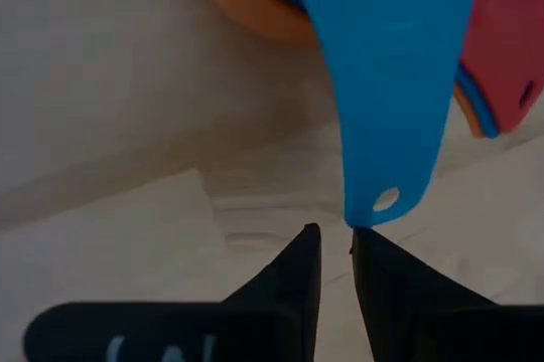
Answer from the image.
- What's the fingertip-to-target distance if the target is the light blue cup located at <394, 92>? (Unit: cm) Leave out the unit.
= 5.2
